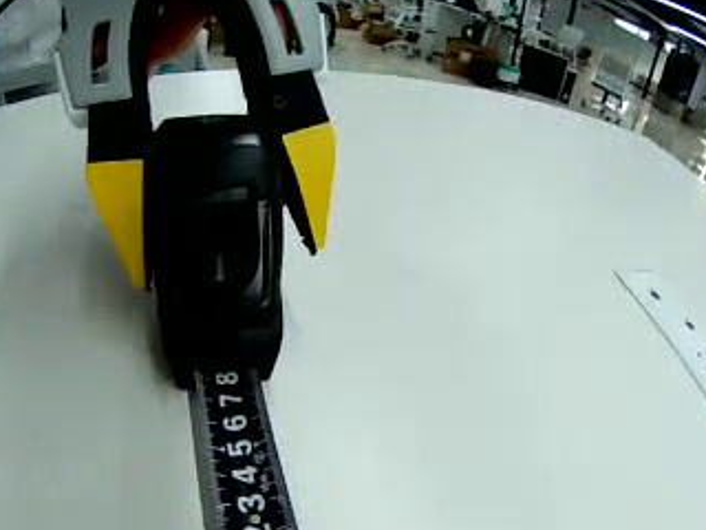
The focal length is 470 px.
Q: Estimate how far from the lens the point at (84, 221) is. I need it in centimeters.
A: 24.1 centimeters
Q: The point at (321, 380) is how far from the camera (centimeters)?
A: 17.4 centimeters
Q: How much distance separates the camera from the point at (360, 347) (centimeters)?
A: 19.2 centimeters
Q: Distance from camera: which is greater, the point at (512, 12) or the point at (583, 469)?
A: the point at (512, 12)
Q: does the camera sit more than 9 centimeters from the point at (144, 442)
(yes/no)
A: yes
